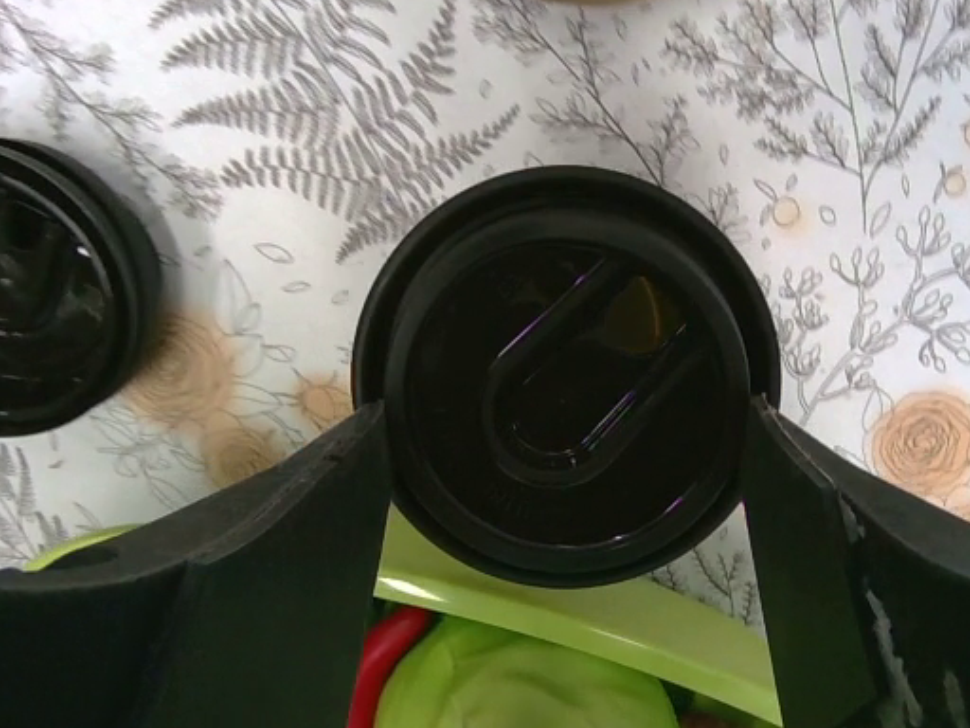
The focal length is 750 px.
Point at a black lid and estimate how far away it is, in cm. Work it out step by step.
Position in the image: (65, 264)
Opposite edges: (65, 156), (65, 421)
Span in pixels = 421 - 156 = 265 px
Real span: about 8.1 cm
Distance from the camera = focal length * real span / span in pixels = 750 * 8.1 / 265 = 22.9 cm
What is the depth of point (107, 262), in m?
0.216
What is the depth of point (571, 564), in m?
0.151
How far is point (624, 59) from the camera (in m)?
0.232
